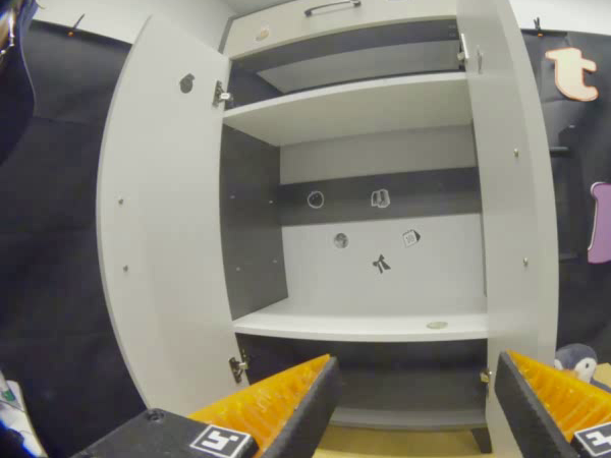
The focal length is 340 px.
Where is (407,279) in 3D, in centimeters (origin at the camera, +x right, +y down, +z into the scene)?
(24.6, 14.1, 75.9)

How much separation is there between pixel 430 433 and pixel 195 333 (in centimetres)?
53.7

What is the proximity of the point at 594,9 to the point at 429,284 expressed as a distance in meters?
1.48

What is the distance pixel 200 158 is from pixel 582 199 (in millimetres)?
1018

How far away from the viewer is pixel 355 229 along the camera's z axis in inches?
31.90

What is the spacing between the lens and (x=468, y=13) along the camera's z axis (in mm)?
313

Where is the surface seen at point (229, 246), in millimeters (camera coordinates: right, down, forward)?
(-155, 39, 648)

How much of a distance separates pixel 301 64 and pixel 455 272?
65.9 cm

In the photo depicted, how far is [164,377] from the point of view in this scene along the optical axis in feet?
1.40

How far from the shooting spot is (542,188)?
0.572 ft

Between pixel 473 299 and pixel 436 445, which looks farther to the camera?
pixel 473 299

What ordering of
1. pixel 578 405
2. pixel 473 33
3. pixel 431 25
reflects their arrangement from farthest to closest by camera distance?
pixel 431 25
pixel 473 33
pixel 578 405

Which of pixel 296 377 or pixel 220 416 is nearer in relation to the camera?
pixel 220 416

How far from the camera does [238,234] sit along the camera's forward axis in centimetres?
68.6

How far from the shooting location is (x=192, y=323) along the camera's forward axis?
51.6cm

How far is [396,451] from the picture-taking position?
506 mm

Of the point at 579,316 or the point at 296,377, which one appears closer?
the point at 296,377

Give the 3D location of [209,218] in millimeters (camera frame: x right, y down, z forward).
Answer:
(-180, -22, 587)

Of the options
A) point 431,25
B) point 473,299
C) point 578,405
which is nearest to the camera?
point 578,405

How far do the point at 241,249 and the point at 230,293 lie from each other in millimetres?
109

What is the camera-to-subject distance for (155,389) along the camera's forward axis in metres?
0.40

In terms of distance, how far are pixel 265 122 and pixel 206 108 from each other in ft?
0.45

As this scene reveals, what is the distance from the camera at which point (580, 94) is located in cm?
69.2
